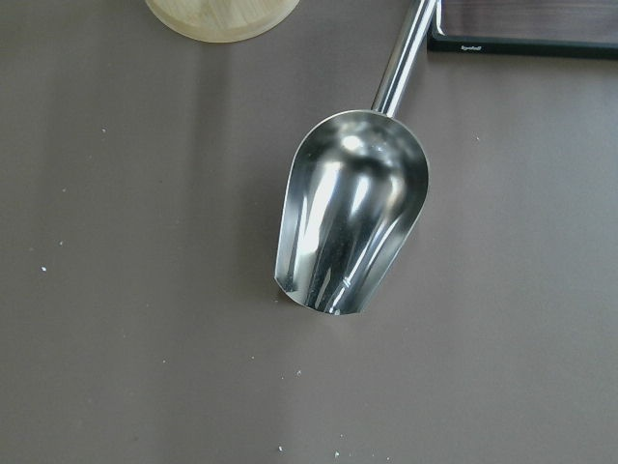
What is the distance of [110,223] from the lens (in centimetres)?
35.1

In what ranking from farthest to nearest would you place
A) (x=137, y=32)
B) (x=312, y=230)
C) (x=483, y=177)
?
(x=137, y=32) > (x=483, y=177) > (x=312, y=230)

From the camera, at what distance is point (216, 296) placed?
0.34 metres

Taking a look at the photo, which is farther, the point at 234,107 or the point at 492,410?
the point at 234,107

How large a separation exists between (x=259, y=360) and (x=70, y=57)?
295 mm

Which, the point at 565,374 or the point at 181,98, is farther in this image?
the point at 181,98

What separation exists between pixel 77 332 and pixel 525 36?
1.382 ft

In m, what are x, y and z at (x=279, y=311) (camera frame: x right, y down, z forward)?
(-0.023, 0.061, 0.337)

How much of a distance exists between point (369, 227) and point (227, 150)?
131 mm

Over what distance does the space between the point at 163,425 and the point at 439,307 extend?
221mm

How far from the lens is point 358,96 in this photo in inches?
14.22

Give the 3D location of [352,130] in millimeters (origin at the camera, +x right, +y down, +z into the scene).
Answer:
(30, -70, 312)

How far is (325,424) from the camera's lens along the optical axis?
32.4cm

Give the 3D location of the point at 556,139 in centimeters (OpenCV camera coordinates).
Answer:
(19.4, -7.2, 35.1)

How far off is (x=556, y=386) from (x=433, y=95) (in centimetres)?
23.9

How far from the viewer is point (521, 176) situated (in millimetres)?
347

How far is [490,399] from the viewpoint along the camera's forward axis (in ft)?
1.06

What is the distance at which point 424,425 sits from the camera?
322 millimetres

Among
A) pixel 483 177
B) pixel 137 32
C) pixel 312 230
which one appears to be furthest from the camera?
pixel 137 32

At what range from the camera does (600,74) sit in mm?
359

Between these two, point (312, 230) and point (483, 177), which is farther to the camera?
point (483, 177)

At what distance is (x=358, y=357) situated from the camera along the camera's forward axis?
33.0 cm

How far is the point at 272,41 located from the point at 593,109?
0.26m
